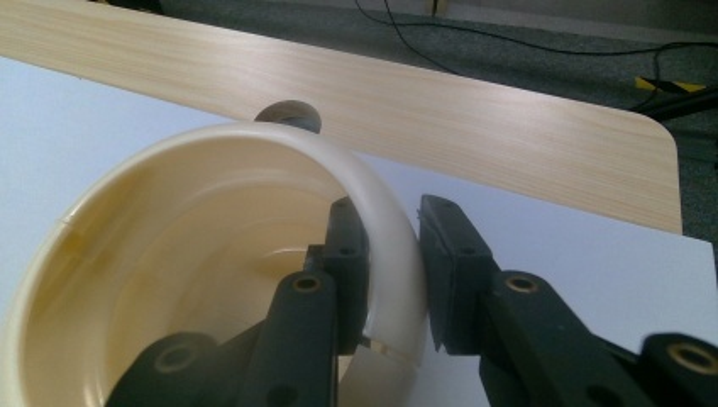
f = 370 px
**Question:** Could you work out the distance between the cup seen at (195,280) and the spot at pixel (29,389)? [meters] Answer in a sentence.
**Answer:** The cup seen at (195,280) and the spot at pixel (29,389) are 0.077 meters apart.

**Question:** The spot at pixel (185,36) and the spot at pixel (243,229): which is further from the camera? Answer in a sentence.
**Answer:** Comparing the spot at pixel (243,229) and the spot at pixel (185,36), the more distant object is the spot at pixel (185,36).

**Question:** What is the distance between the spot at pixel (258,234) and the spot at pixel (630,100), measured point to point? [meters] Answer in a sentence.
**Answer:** A string stretched from the spot at pixel (258,234) to the spot at pixel (630,100) would measure 1.290 meters.

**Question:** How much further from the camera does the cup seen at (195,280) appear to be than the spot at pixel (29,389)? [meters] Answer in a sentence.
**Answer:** Along the depth axis, the cup seen at (195,280) lies beyond the spot at pixel (29,389) by 0.075 meters.

